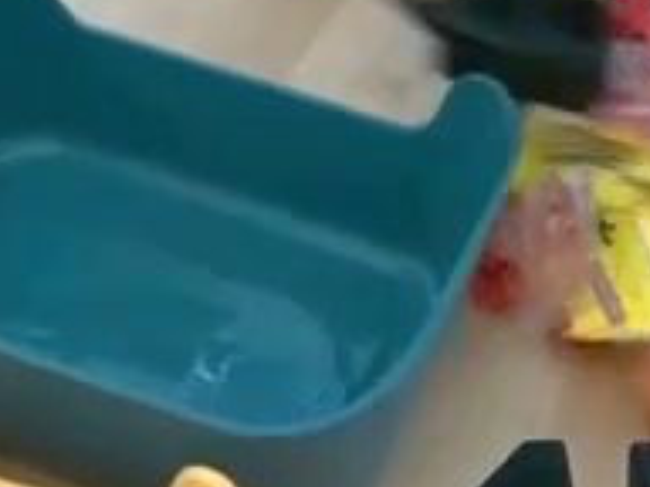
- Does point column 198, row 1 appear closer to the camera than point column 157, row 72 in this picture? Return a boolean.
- False
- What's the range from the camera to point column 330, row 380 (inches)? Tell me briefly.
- Looking through the camera, point column 330, row 380 is about 13.4 inches away.
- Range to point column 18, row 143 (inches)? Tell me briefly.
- Point column 18, row 143 has a depth from the camera of 16.0 inches.
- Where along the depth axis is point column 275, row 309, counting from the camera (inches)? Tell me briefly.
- From where the picture was taken, point column 275, row 309 is about 14.2 inches away.
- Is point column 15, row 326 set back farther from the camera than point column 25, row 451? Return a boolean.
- True
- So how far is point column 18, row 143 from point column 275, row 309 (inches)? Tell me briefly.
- The 3D distance between point column 18, row 143 and point column 275, row 309 comes to 4.5 inches.
